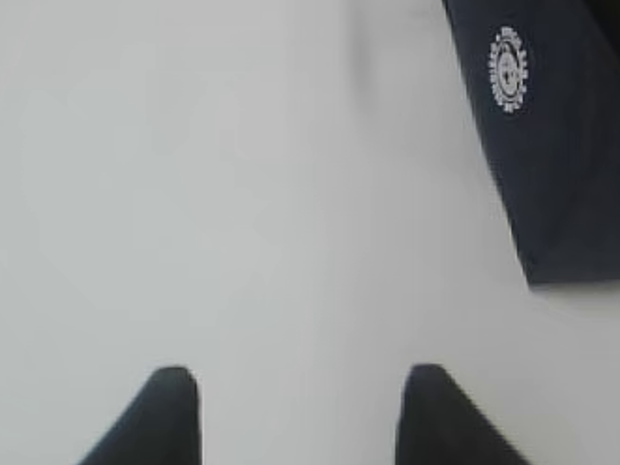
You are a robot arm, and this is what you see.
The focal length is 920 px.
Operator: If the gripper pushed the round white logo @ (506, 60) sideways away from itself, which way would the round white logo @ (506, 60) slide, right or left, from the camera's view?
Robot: right
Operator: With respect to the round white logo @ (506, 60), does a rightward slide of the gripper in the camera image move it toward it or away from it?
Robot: toward it
